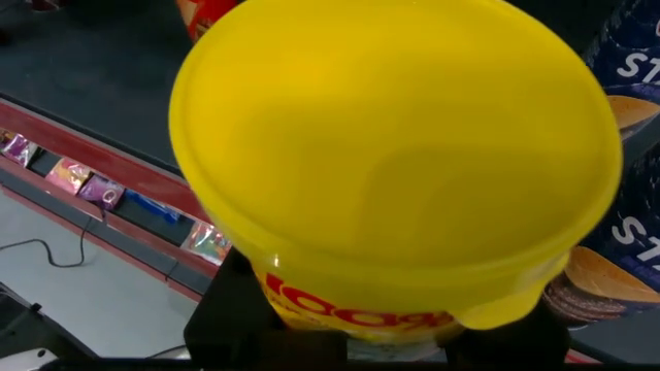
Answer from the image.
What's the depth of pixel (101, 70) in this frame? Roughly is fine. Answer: 18 inches.
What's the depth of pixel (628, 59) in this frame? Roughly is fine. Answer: 9 inches.
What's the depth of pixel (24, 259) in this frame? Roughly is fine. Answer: 51 inches.
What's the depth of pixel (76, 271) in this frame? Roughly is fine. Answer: 50 inches.
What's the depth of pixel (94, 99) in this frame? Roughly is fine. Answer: 16 inches.
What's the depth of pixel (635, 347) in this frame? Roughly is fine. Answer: 10 inches.
